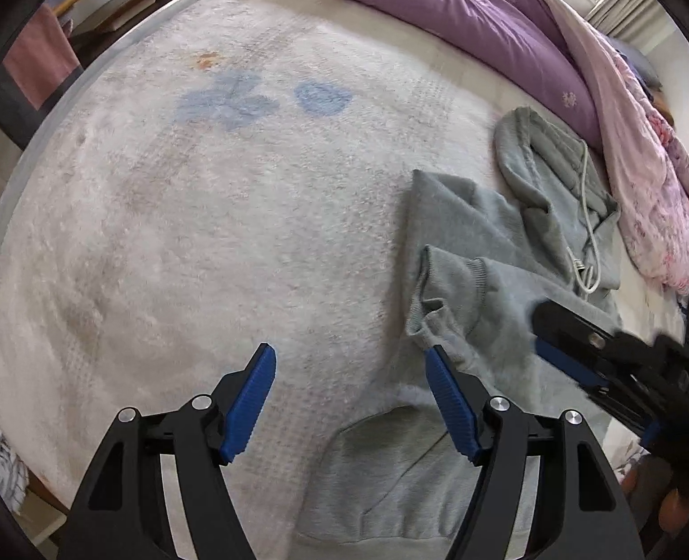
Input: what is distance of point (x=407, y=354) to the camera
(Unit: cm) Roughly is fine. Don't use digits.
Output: Twenty-one centimetres
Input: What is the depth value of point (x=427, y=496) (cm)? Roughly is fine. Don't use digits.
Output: Twenty-one centimetres
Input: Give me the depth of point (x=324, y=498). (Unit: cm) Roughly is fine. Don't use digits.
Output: Nineteen centimetres
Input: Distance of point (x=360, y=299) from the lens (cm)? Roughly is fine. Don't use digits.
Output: Twenty-three centimetres
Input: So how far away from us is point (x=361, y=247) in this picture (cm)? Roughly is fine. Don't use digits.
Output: Twenty-three centimetres
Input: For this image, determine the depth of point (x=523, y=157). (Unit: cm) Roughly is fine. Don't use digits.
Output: Twenty-eight centimetres
